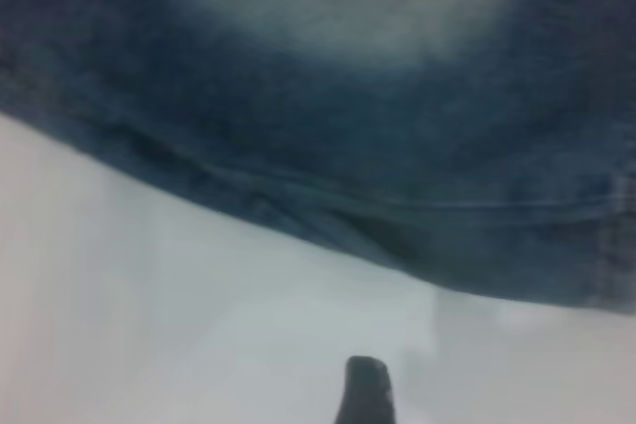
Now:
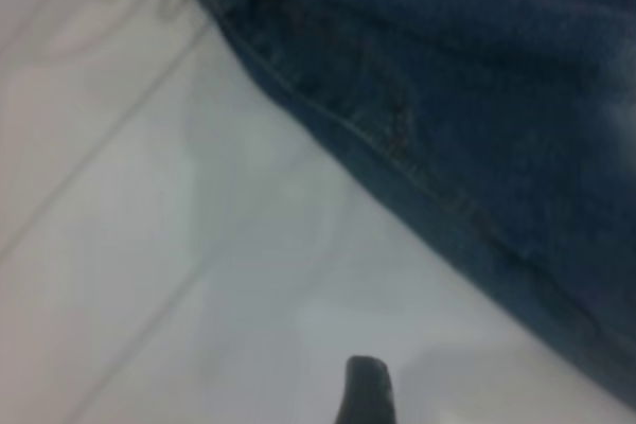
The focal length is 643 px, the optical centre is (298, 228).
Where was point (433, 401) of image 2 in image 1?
[115, 273]
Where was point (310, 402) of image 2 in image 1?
[21, 310]
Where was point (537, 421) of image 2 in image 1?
[194, 259]
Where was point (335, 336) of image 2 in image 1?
[25, 246]
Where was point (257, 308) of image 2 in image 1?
out of view
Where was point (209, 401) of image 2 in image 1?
out of view
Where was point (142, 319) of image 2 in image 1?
out of view
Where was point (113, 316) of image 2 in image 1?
out of view
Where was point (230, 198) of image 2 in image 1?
out of view
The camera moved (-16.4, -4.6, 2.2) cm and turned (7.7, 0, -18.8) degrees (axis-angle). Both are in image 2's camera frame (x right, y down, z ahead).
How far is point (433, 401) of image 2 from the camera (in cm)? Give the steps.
In image 1: (115, 273)
Lens distortion: small
Without the rotation = (115, 273) rotated by (-7.7, 0, 18.8) degrees = (94, 297)
Parallax in x = 94 − 433 = -339 px
Pixels from centre = 94 − 298 = -204 px
Depth = (focal length × move right − pixels from centre × move ahead) ÷ parallax = (643 × (-16.4) − (-204) × 2.2) ÷ (-339) = (-10545.2 − (-448.8)) ÷ (-339) = -10096.4 ÷ (-339) = 29.8 cm
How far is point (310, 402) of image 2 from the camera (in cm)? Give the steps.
In image 1: (21, 310)
Lens distortion: small
Without the rotation = (21, 310) rotated by (-7.7, 0, 18.8) degrees = (-10, 302)
Parallax in x = -10 − 310 = -320 px
Pixels from centre = -10 − 298 = -308 px
Depth = (focal length × move right − pixels from centre × move ahead) ÷ parallax = (643 × (-16.4) − (-308) × 2.2) ÷ (-320) = (-10545.2 − (-677.6)) ÷ (-320) = -9867.6 ÷ (-320) = 30.8 cm
